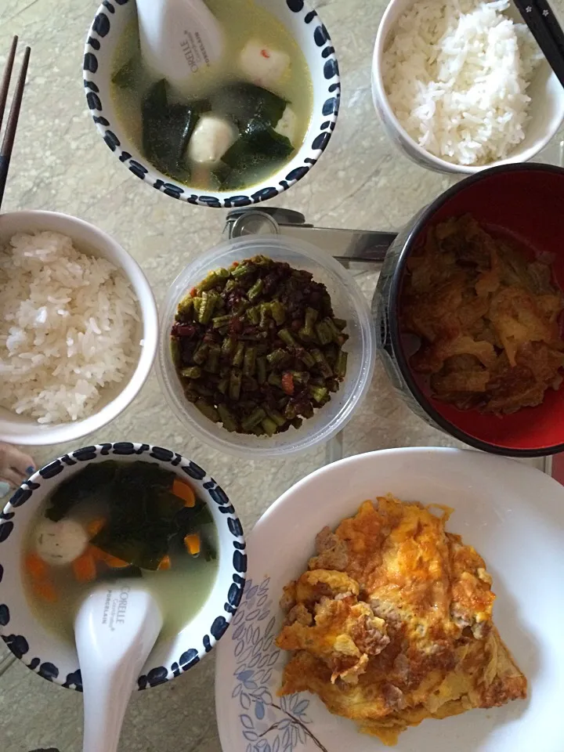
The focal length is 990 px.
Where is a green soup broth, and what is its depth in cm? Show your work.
Pixel: (121, 544)
Opposite edges: (23, 558), (216, 529)
Span in the image = √((216 − 23)² + (558 − 529)²) = 195 px
Actual span ≈ 9.6 cm
Distance from the camera = focal length × actual span / span in the image = 990 × 9.6 / 195 = 48.7 cm
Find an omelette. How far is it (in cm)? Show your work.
Pixel: (396, 623)
Opposite edges: (319, 533), (474, 707)
Span in the image = √((474 − 319)² + (707 − 533)²) = 233 px
Actual span ≈ 11.6 cm
Distance from the camera = focal length × actual span / span in the image = 990 × 11.6 / 233 = 49.3 cm
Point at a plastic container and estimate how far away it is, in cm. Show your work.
Pixel: (342, 309)
Opposite edges: (250, 457), (301, 242)
Span in the image = √((301 − 250)² + (457 − 242)²) = 221 px
Actual span ≈ 11.4 cm
Distance from the camera = focal length × actual span / span in the image = 990 × 11.4 / 221 = 51.1 cm
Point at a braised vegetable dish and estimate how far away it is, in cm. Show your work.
Pixel: (258, 347)
Opposite edges: (210, 273), (305, 417)
Span in the image = √((305 − 210)² + (417 − 273)²) = 173 px
Actual span ≈ 8.9 cm
Distance from the camera = focal length × actual span / span in the image = 990 × 8.9 / 173 = 50.9 cm
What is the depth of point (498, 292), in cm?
50.1
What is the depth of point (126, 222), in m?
0.522
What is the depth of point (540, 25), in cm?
48.5
